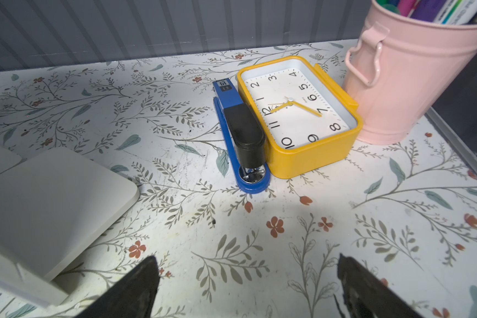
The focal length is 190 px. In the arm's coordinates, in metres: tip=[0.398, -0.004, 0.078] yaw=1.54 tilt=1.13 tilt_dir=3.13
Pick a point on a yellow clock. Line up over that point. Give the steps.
Yellow clock: at (302, 107)
Spot straight below the gripper: (255, 285)
Error right in the image: about 0.054 m
Error up in the image: about 0.158 m
Image right, in the arm's axes = (cos(yaw), sin(yaw)) = (cos(1.54), sin(1.54)) = (0.031, 1.000)
Image up, in the arm's axes = (-sin(yaw), cos(yaw)) = (-1.000, 0.031)
Move = error right * image right + error up * image up = 0.054 * (0.031, 1.000) + 0.158 * (-1.000, 0.031) = (-0.156, 0.059) m
Target = tip + move = (0.398, -0.004) + (-0.156, 0.059) = (0.242, 0.055) m
Length of the move = sqrt((-0.156)^2 + 0.059^2) = 0.167 m
Already lined up (within 0.02 m)? 0.167 >= 0.02, so no
